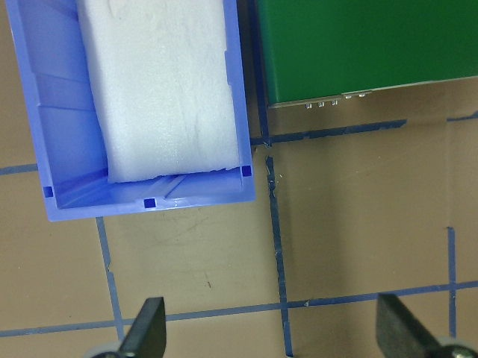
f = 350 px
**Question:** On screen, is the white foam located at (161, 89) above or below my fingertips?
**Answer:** Above.

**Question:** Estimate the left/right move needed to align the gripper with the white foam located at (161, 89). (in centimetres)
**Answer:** Left 10.6 centimetres.

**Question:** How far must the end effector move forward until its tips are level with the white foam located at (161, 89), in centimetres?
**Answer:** 25.4 centimetres.

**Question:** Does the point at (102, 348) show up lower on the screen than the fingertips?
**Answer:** Yes.

